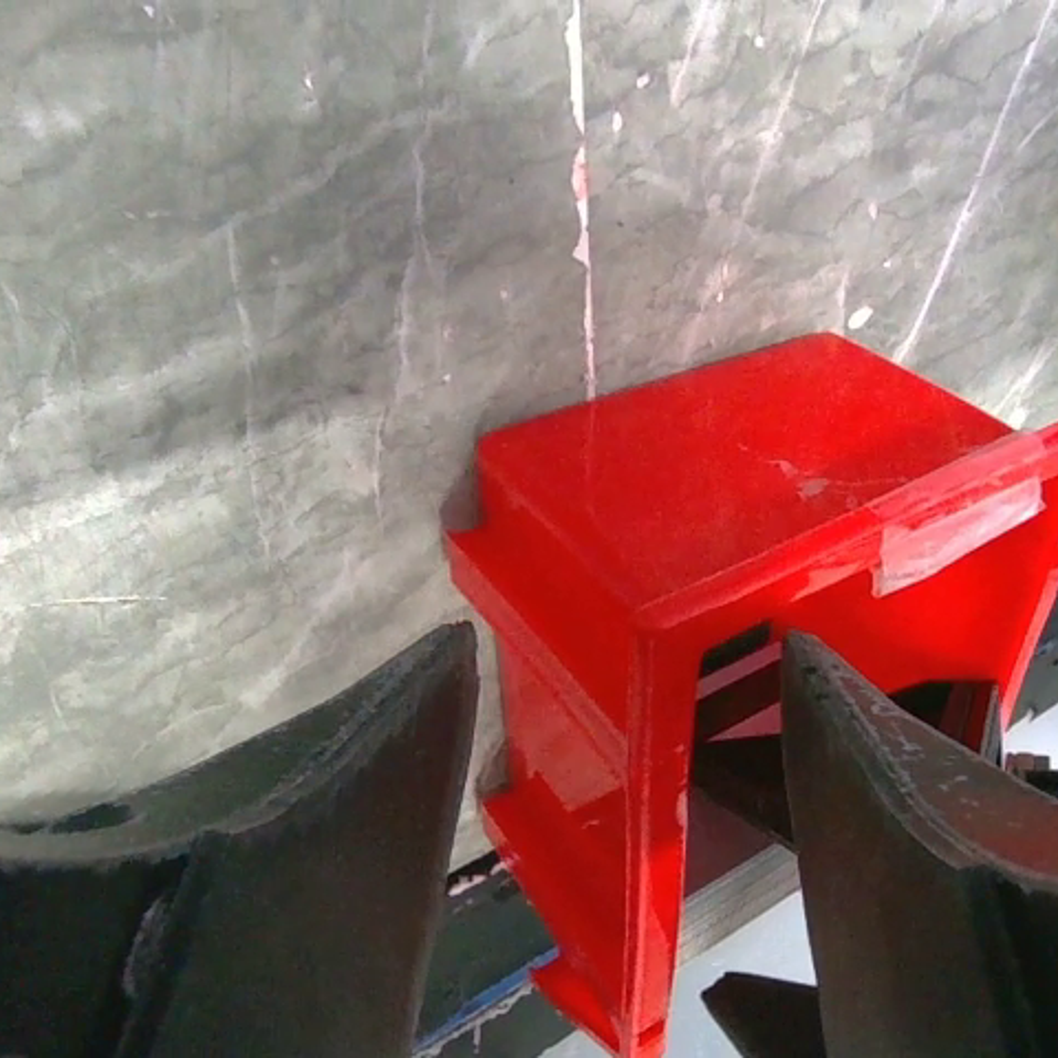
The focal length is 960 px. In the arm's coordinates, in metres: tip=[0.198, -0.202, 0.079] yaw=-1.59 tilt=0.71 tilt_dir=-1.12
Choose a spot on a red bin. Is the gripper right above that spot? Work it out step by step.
Red bin: pixel (781, 490)
Where the gripper would land: (626, 646)
Offset right in the image ≈ 0.047 m
Offset up in the image ≈ 0.004 m
Image right, in the arm's axes = (cos(yaw), sin(yaw)) = (cos(-1.59), sin(-1.59)) = (-0.019, -1.000)
Image up, in the arm's axes = (-sin(yaw), cos(yaw)) = (1.000, -0.019)
Move = offset right × image right + offset up × image up = 0.047 × (-0.019, -1.000) + 0.004 × (1.000, -0.019) = (0.003, -0.047) m
Target = tip + move = (0.198, -0.202) + (0.003, -0.047) = (0.201, -0.249) m
Distance to move = √(0.003² + (-0.047)²) = 0.047 m
Lined up (within 0.02 m)? 0.047 ≥ 0.02, so no
